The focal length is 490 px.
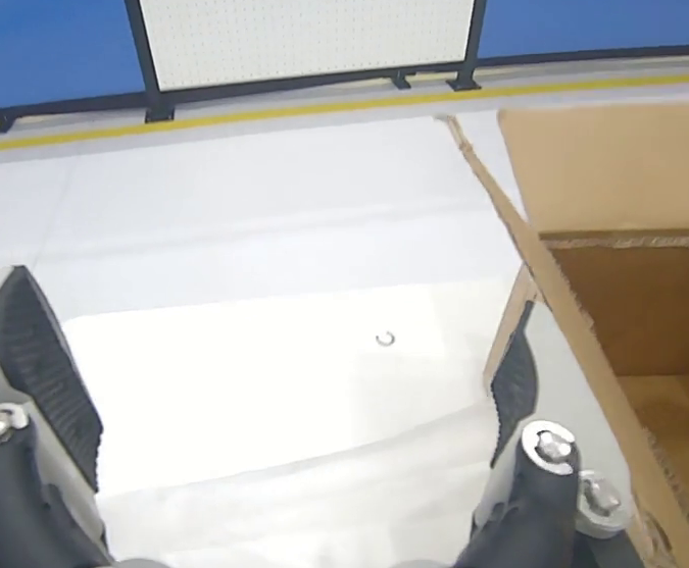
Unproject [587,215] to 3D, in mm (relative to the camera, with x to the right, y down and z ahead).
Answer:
(160, -46, 344)

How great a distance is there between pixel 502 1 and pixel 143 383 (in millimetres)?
2420

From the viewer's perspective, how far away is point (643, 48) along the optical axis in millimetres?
2526

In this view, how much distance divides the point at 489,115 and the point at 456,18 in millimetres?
483

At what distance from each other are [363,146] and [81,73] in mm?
1304

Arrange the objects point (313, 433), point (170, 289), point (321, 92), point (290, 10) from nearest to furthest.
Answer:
point (313, 433) < point (170, 289) < point (290, 10) < point (321, 92)

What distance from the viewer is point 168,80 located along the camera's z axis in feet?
6.997

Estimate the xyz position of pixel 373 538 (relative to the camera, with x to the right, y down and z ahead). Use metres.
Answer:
(0.020, 0.181, 0.348)

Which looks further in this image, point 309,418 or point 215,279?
point 215,279

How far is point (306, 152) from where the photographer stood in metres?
1.962

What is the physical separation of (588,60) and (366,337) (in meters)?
2.687

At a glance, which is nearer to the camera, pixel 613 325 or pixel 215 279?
pixel 613 325

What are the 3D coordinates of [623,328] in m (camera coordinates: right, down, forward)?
(0.220, 0.036, 0.413)

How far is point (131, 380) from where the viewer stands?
433mm

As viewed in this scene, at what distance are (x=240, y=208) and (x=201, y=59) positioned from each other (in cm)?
89.9

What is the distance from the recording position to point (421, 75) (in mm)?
2445

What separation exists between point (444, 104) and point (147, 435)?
2178 millimetres

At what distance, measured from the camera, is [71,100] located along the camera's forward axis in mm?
2076

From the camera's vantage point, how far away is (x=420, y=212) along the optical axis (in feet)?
5.515

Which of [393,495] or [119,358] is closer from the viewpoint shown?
[393,495]

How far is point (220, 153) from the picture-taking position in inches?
77.23

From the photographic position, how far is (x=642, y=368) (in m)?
0.446

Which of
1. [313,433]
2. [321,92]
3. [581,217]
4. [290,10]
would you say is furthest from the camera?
[321,92]
